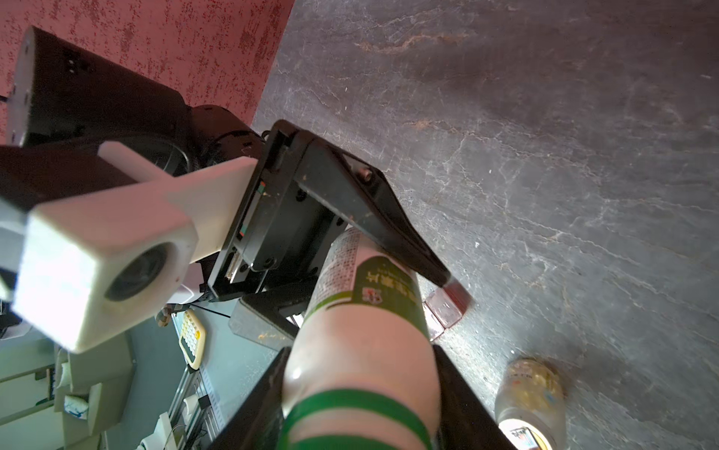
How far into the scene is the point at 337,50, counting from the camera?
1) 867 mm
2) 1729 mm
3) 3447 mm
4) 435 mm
4

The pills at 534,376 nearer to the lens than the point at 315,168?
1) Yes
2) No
2

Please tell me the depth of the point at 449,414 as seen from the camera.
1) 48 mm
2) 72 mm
2

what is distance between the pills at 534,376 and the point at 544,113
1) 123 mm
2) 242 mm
2

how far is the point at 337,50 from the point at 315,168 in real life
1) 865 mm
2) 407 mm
2

